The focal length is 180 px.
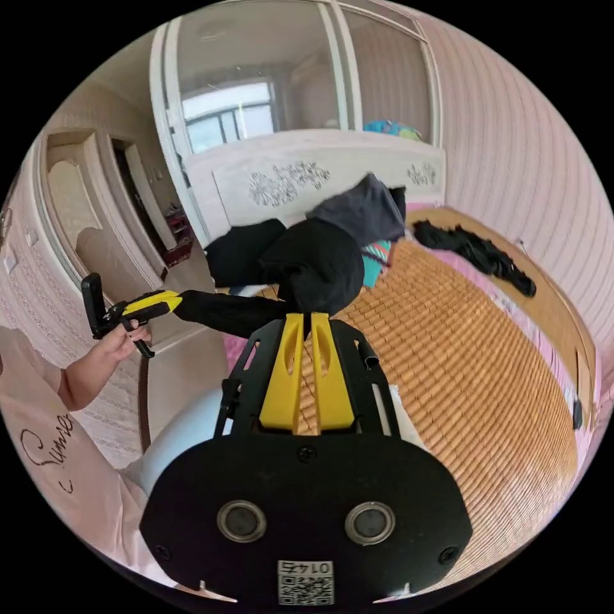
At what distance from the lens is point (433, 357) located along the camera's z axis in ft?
1.205

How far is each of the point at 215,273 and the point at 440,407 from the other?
73.2 cm

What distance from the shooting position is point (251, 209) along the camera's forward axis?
68.9 cm

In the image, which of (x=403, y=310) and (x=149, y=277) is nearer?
(x=403, y=310)

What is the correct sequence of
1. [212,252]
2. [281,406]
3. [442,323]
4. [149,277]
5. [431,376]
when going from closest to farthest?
[281,406] → [431,376] → [442,323] → [212,252] → [149,277]

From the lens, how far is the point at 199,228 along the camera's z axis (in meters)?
0.671

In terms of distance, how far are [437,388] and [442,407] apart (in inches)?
1.79

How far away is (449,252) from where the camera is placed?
0.633 meters

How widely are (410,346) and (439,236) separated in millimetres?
607

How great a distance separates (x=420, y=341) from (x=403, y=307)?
0.385ft

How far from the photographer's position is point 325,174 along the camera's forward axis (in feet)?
2.268

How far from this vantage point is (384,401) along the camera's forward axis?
0.208ft

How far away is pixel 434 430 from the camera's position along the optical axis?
0.870 feet

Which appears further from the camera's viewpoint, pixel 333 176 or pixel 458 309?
pixel 333 176

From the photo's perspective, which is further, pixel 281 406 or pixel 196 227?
pixel 196 227

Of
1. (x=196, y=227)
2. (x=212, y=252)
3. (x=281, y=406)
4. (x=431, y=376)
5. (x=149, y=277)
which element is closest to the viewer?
(x=281, y=406)

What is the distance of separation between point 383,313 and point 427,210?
1.050 metres

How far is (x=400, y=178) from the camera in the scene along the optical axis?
81.3cm

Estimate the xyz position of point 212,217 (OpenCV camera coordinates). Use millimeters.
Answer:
(-414, -414, 648)

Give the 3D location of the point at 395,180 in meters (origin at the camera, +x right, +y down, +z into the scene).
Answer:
(0.519, -0.791, 0.813)

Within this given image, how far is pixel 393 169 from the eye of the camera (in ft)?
2.507

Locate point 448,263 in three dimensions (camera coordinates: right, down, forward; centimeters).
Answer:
(57.4, -20.3, 58.2)
